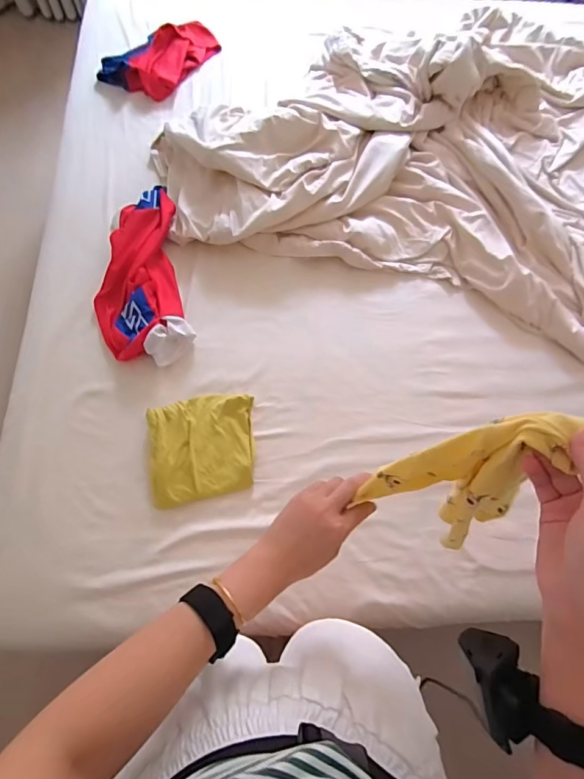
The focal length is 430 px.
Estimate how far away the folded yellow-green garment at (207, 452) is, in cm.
82.6
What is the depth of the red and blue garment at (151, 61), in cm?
120.1
